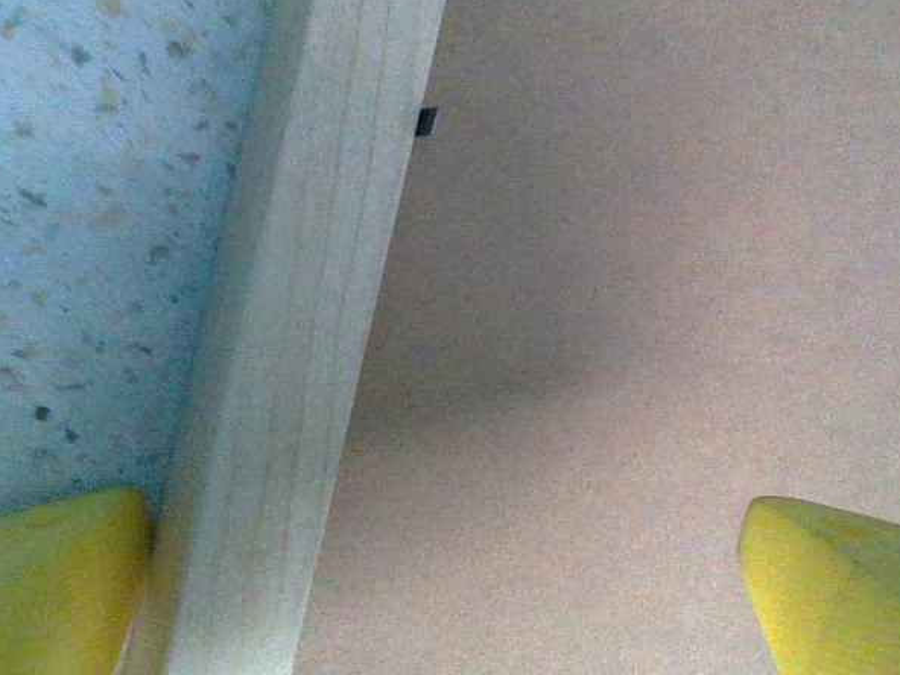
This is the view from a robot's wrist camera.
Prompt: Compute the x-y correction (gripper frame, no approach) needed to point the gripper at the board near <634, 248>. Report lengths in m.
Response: It's 0.045 m right and 0.022 m up in the gripper's frame.

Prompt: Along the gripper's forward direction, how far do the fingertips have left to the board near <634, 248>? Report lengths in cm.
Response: It's 6.6 cm.

